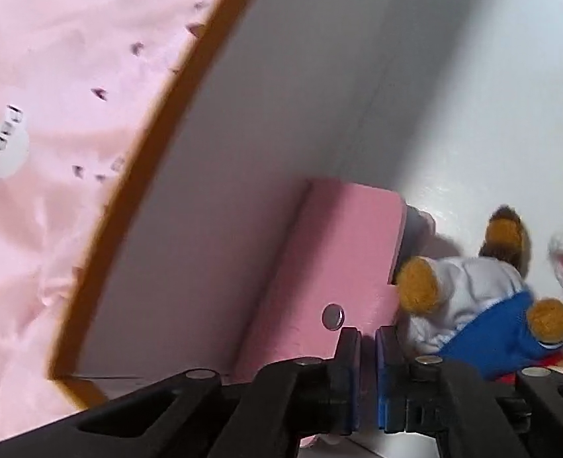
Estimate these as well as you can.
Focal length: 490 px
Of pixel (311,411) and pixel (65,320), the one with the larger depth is pixel (65,320).
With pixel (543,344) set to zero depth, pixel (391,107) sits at 10.1 cm.
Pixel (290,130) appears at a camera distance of 20.6 cm.
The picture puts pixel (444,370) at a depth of 10.1 cm.
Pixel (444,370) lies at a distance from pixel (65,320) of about 11.4 cm.
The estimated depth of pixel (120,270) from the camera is 15.7 cm.
